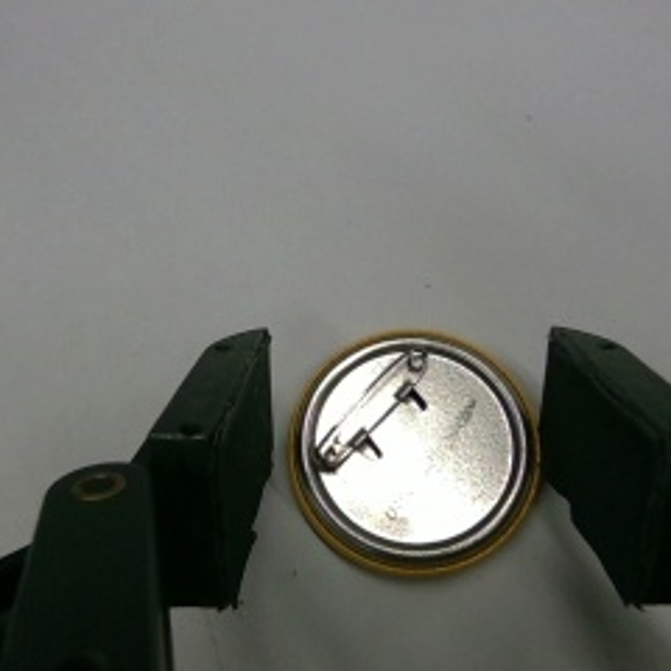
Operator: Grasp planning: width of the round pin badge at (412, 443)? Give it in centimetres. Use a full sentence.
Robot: The round pin badge at (412, 443) has a width of 4.3cm.
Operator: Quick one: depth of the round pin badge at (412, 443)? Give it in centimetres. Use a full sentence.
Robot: Measured from the camera, the round pin badge at (412, 443) is 10.6cm away.
